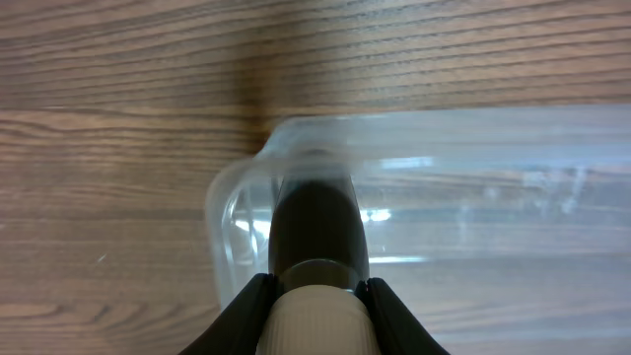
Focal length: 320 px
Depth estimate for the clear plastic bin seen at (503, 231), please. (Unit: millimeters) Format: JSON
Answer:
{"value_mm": 234}
